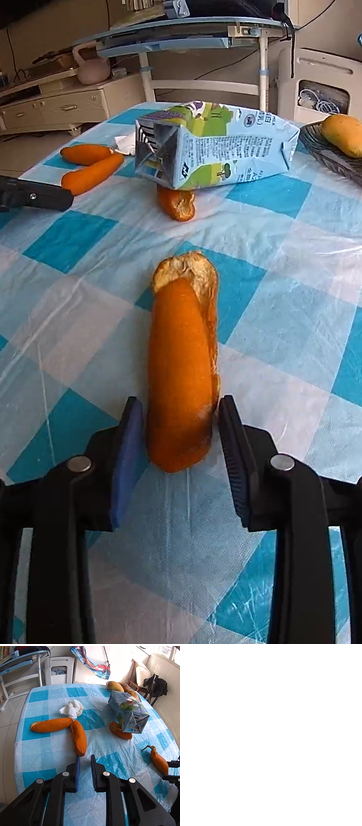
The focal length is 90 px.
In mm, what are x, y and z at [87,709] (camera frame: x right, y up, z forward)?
(-5, 62, 193)

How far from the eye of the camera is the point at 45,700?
18.1cm

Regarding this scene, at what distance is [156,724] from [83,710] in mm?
264

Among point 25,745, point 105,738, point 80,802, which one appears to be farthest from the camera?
point 105,738

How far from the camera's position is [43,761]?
0.361ft

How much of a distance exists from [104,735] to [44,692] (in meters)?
0.20

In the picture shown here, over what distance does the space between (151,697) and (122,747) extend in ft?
4.01

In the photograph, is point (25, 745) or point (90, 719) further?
point (90, 719)

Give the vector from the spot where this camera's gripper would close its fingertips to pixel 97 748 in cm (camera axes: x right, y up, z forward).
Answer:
(2.2, 1.4, 1.4)

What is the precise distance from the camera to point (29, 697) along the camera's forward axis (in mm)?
177

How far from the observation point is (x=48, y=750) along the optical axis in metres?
0.12

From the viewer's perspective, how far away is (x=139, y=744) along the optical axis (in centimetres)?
17.2

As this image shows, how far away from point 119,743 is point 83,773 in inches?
3.59

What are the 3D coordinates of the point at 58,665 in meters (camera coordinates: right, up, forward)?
(-0.350, 0.825, 0.694)

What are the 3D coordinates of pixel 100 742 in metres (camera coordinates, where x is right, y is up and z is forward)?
(0.018, -0.011, 0.152)

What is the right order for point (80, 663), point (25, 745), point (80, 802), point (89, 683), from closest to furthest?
point (80, 802) → point (25, 745) → point (80, 663) → point (89, 683)

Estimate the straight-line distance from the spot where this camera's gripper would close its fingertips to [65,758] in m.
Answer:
0.03

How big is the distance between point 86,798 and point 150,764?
150 millimetres

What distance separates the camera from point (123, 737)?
0.17 metres

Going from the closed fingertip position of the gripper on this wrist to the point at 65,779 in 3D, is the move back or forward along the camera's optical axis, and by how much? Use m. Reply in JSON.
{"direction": "back", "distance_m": 0.062}

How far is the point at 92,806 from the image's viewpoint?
0.294ft

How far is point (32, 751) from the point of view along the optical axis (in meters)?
0.11

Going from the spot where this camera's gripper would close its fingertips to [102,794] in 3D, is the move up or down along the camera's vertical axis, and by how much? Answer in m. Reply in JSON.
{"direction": "down", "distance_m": 0.051}

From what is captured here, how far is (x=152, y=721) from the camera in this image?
244 millimetres

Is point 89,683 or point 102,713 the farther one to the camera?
point 89,683

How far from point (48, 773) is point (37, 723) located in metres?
0.08

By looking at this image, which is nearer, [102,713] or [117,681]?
[102,713]
